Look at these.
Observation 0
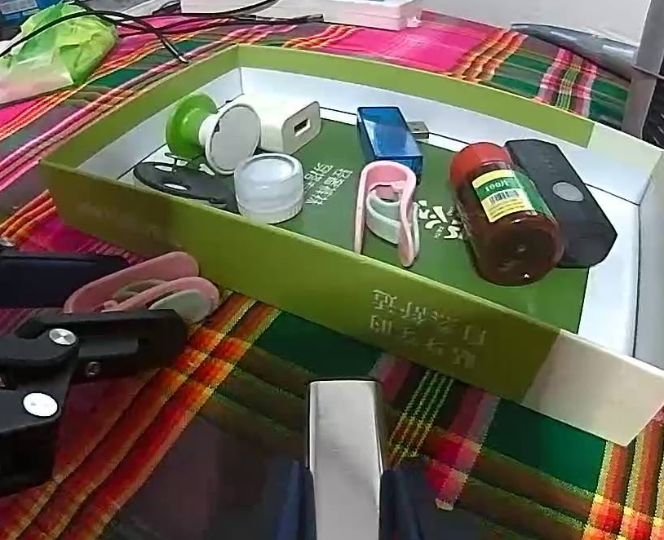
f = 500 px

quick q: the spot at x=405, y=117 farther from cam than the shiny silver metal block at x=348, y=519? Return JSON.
{"result": true}
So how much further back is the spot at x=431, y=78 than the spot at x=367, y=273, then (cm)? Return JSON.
{"result_cm": 10.2}
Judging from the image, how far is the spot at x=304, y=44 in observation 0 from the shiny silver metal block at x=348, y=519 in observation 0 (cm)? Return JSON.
{"result_cm": 36.2}
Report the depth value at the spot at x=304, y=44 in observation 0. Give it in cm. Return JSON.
{"result_cm": 37.4}
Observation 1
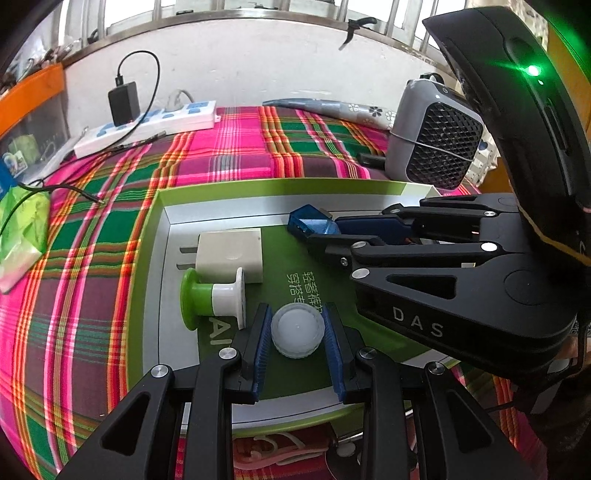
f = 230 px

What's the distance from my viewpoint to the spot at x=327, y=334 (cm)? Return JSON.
{"result_cm": 10.1}
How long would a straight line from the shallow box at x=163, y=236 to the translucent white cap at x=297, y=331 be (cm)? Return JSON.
{"result_cm": 11.1}
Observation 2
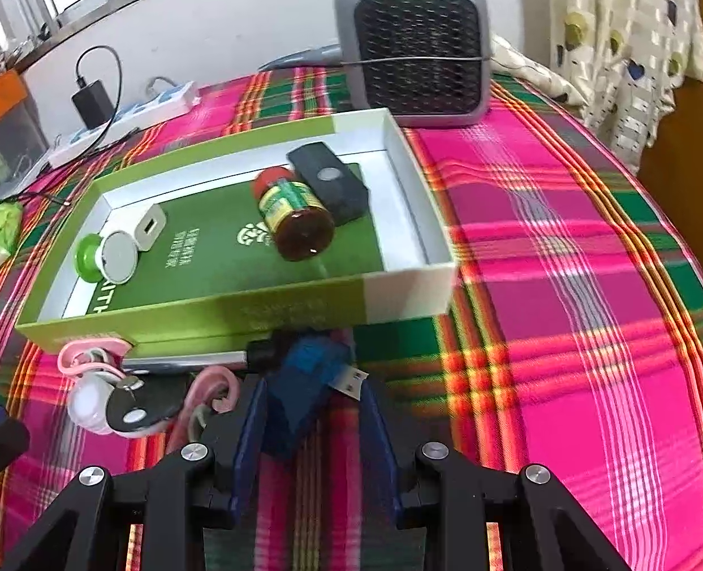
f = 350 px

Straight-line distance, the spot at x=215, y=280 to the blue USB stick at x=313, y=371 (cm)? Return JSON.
{"result_cm": 8.7}
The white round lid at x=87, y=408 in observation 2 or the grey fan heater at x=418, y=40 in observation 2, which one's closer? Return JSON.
{"result": "white round lid"}
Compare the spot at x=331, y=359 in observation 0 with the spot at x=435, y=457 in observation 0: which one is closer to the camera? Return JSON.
{"result": "spot at x=435, y=457 in observation 0"}
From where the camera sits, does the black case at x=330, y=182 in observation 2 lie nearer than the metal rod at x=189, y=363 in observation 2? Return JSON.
{"result": false}
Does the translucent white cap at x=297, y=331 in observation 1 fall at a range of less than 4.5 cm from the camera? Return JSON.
{"result": false}
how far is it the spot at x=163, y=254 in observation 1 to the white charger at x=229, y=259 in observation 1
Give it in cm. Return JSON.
{"result_cm": 5.5}
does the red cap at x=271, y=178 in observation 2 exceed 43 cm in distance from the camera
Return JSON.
{"result": false}
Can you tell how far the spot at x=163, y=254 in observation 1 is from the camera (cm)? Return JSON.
{"result_cm": 13.7}
